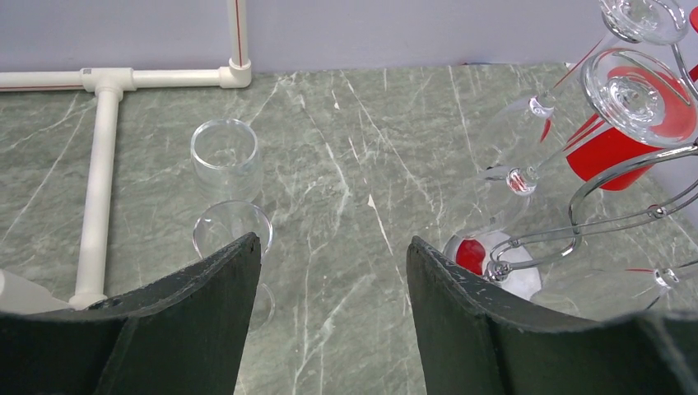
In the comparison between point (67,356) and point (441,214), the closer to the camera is point (67,356).
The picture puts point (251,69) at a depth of 61.1 cm.
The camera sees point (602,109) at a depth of 19.6 cm.
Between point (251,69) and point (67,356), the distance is 62.6 cm.
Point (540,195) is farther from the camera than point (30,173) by 16.4 cm.
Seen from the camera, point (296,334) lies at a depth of 42.0 cm.
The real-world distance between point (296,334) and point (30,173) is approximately 39.8 cm.
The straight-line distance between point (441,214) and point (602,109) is 36.2 cm.
